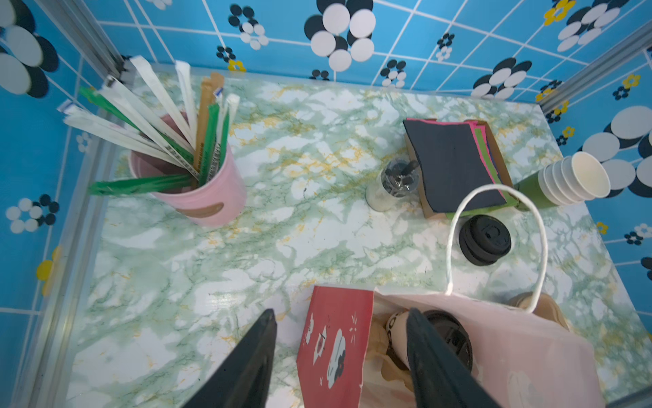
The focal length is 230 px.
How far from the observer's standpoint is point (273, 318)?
0.09 m

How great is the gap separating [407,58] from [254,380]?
64.0 centimetres

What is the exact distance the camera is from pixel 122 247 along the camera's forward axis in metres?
0.35

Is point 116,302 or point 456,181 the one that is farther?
point 456,181

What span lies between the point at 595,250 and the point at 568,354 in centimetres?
58.9

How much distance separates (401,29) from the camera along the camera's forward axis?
497 mm

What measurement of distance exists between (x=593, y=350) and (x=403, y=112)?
509 mm

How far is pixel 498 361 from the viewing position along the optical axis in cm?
26.8

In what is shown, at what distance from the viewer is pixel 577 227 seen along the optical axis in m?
0.60

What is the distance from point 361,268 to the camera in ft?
1.42

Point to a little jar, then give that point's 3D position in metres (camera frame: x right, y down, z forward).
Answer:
[391,184], at (0.087, -0.008, 0.383)

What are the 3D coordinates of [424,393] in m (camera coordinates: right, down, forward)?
(0.028, 0.065, 0.077)

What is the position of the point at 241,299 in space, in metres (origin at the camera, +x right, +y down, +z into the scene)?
(-0.160, 0.167, 0.370)

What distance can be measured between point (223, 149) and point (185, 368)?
300 millimetres

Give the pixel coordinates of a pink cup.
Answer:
(197,190)

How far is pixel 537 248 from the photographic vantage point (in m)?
0.55

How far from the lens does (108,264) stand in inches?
13.55

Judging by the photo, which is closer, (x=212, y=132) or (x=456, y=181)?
(x=212, y=132)

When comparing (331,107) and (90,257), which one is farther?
(331,107)
